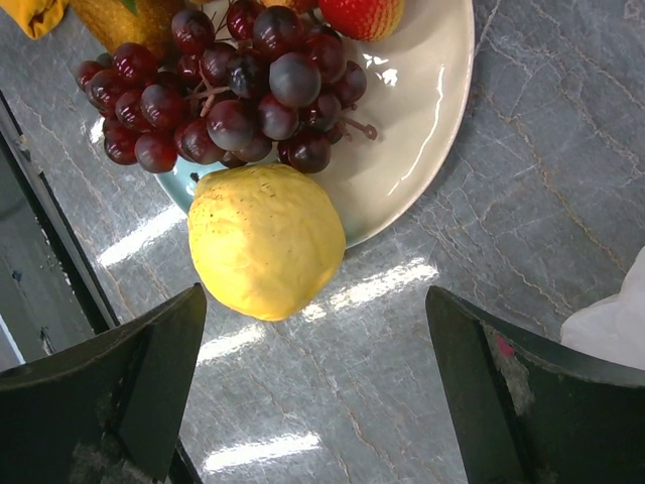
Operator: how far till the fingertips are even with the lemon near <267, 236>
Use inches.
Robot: 1.1 in
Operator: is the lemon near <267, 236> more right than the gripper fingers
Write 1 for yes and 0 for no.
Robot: 0
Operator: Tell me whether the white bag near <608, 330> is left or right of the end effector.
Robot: Right
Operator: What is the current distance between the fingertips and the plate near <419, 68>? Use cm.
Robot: 12.3 cm
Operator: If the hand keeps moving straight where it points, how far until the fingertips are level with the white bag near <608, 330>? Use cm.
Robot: 0.7 cm
